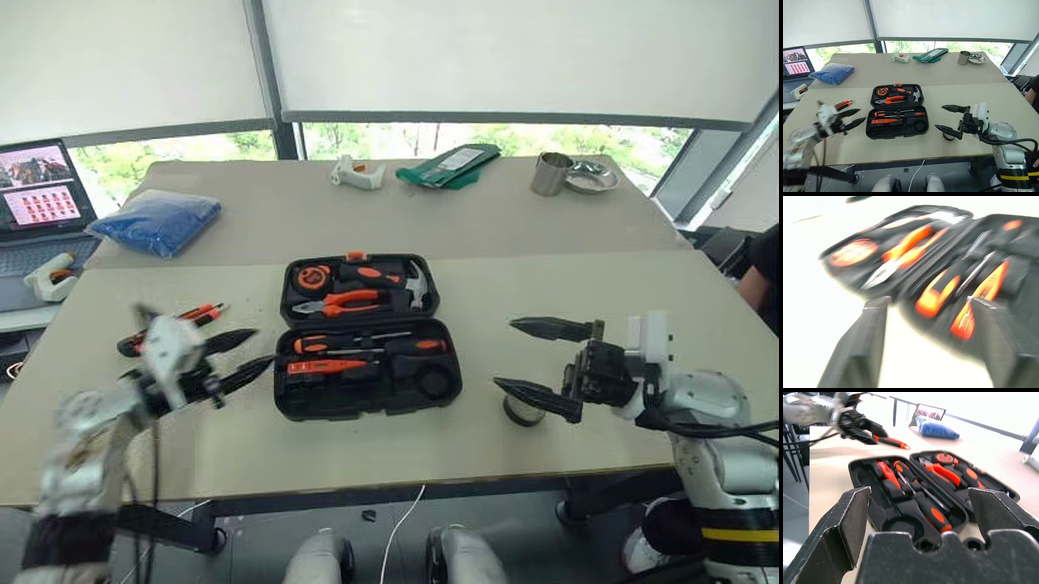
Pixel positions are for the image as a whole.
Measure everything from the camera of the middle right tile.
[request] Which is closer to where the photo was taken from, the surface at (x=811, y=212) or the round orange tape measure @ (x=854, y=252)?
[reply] round orange tape measure @ (x=854, y=252)
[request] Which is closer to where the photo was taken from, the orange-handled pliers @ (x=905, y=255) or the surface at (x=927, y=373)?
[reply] surface at (x=927, y=373)
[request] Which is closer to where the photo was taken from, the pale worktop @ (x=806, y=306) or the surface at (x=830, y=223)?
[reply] pale worktop @ (x=806, y=306)
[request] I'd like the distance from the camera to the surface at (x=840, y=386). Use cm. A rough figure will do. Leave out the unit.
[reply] 8
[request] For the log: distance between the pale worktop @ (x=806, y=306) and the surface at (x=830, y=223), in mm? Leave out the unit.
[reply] 278
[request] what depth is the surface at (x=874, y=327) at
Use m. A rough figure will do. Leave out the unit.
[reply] 0.08
